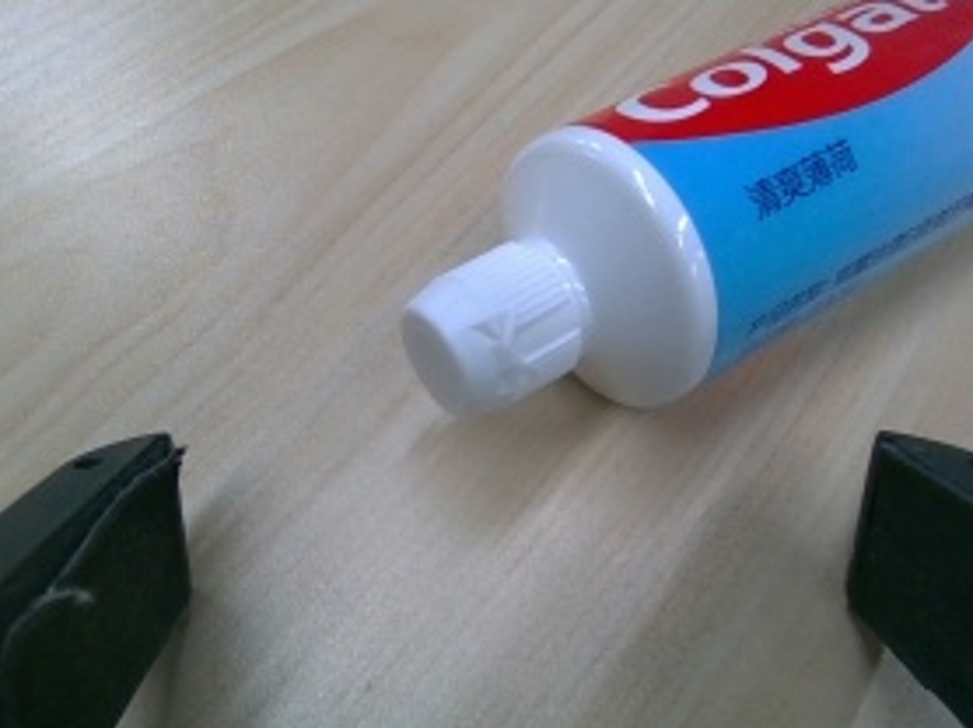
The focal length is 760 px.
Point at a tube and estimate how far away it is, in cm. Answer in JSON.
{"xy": [715, 208], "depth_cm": 8.7}
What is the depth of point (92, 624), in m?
0.071
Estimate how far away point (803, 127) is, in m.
0.093
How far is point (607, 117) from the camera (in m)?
0.093
